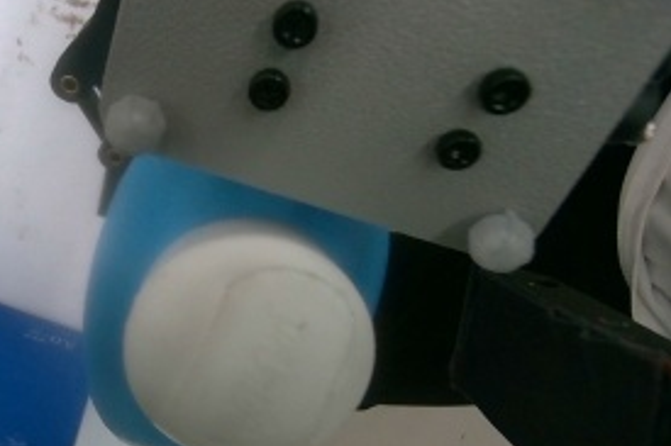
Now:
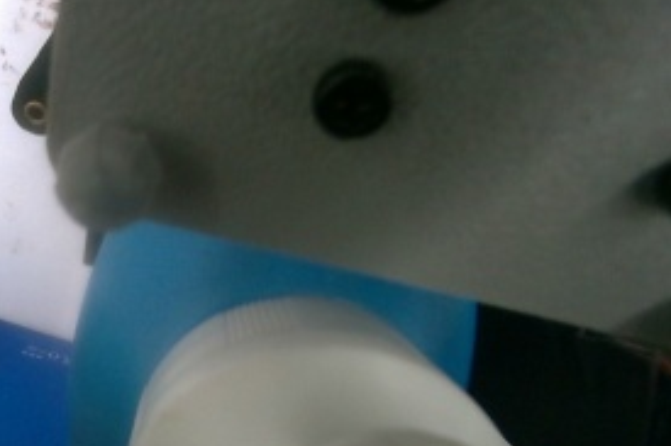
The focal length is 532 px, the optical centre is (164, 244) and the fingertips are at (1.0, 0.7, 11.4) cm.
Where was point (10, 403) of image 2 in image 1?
[15, 380]
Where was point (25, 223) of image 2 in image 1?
[32, 210]
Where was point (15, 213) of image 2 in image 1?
[23, 200]
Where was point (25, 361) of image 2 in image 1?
[28, 344]
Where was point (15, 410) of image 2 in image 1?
[20, 387]
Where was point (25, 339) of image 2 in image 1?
[28, 324]
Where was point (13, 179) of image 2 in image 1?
[23, 166]
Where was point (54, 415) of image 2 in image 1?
[57, 394]
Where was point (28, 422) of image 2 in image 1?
[32, 399]
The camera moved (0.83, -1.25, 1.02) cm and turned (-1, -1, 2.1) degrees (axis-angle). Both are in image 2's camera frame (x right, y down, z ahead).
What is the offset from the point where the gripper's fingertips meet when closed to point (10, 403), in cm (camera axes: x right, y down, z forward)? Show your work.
In image 1: (15, 380)
Lens distortion: small
With the camera's turn undone = (15, 380) rotated by (1, 1, -2.1) degrees = (30, 375)
Shift in y = 375 − 403 = -28 px
Pixels from centre = 375 − 244 = 131 px
Depth = (focal length × move down − pixels from centre × move ahead) / shift = (532 × (-1.25) − 131 × 1.02) / (-28) = (-665 − 133.62) / (-28) = -798.62 / (-28) = 28.5 cm
Right of the camera = (x − centre x) × depth / focal length = (10 − 164) × 28.5 / 532 = -8.2 cm
Down from the camera = (y − centre y) × depth / focal length = (403 − 244) × 28.5 / 532 = 8.5 cm
Offset = (right, down, depth) − fingertips = (-8.2, 8.5, 28.5) − (1.0, 0.7, 11.4) = (-9.2, 7.8, 17.1) cm
Between the fingers? no
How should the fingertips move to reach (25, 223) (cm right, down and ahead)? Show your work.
In image 1: (32, 210)
Lens distortion: small
With the camera's turn undone = (32, 210) rotated by (1, 1, -2.1) degrees = (40, 206)
Shift in y = 206 − 223 = -17 px
Pixels from centre = 206 − 244 = -38 px
Depth = (focal length × move down − pixels from centre × move ahead) / shift = (532 × (-1.25) − (-38) × 1.02) / (-17) = (-665 − (-38.76)) / (-17) = -626.24 / (-17) = 36.8 cm
Right of the camera = (x − centre x) × depth / focal length = (25 − 164) × 36.8 / 532 = -9.6 cm
Down from the camera = (y − centre y) × depth / focal length = (223 − 244) × 36.8 / 532 = -1.5 cm
Offset = (right, down, depth) − fingertips = (-9.6, -1.5, 36.8) − (1.0, 0.7, 11.4) = (-10.6, -2.2, 25.4) cm
Between the fingers? no
